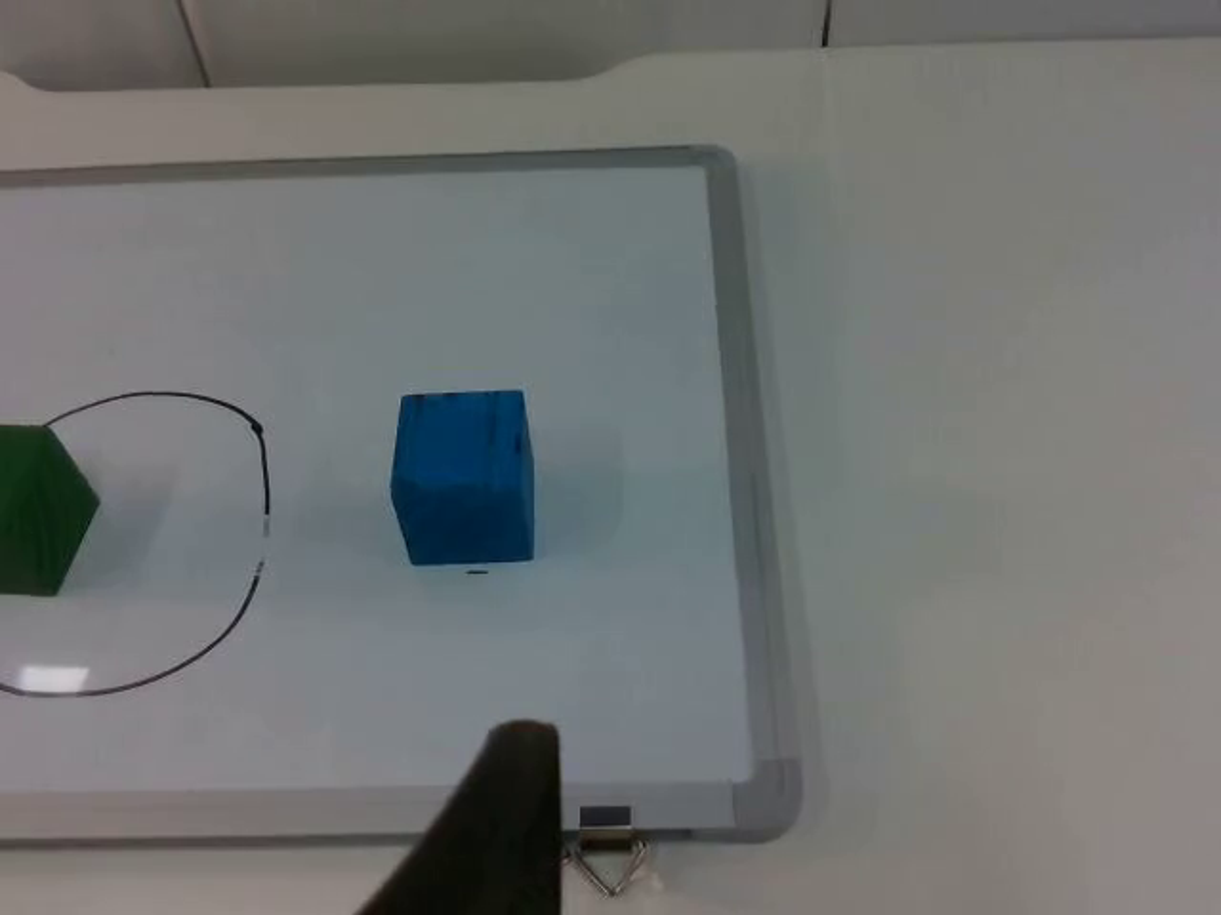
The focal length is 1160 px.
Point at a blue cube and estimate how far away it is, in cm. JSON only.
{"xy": [462, 479], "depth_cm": 42.4}
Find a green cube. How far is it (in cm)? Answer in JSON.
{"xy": [39, 511], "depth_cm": 44.9}
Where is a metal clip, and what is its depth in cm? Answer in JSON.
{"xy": [607, 868], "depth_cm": 38.7}
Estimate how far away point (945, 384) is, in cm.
51.9
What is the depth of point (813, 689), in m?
0.425
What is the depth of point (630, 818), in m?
0.391
